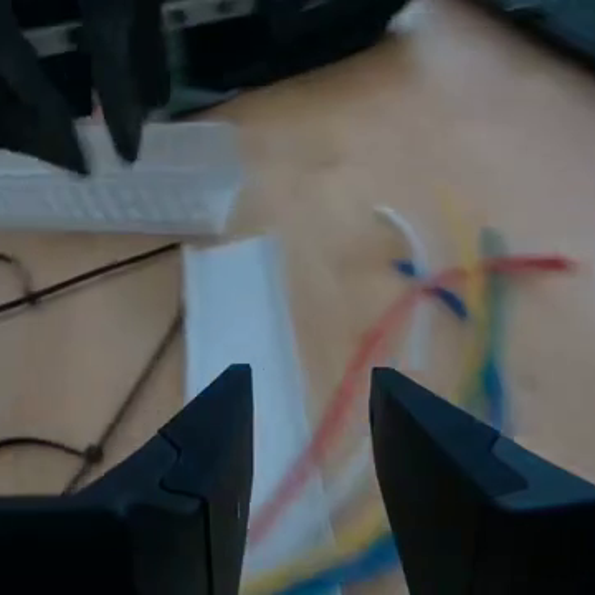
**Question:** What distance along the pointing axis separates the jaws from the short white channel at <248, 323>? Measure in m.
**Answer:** 0.162 m

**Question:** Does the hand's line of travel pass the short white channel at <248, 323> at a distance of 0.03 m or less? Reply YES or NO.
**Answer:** NO

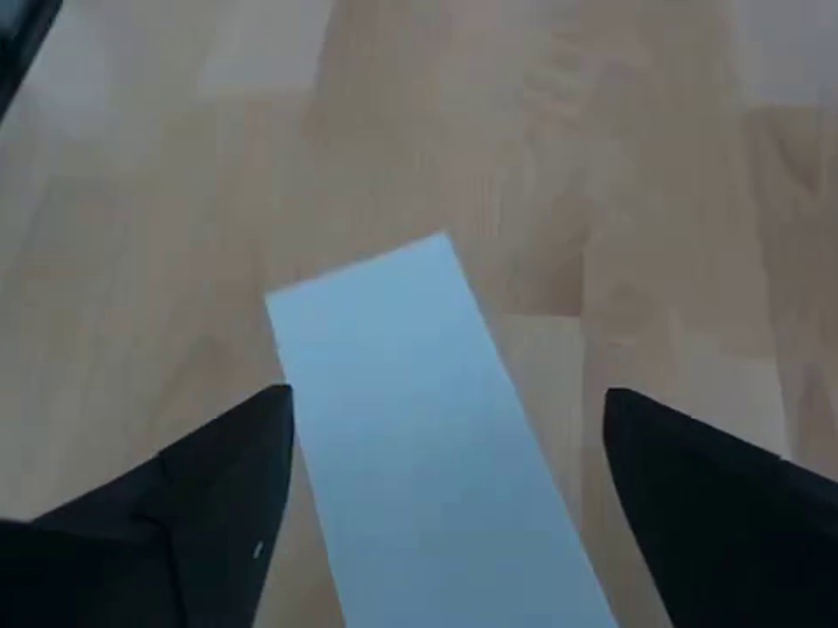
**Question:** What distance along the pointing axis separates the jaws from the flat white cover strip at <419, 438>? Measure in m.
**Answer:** 0.020 m

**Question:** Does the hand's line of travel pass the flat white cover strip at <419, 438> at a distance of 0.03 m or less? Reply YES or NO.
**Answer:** YES

